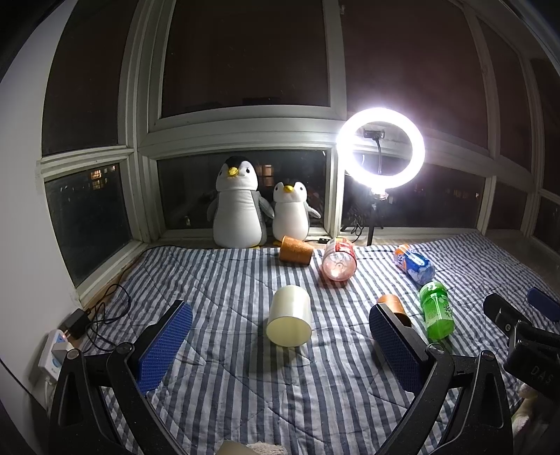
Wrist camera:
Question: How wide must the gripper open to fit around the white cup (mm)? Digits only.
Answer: 70

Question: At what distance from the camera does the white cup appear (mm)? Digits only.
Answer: 314

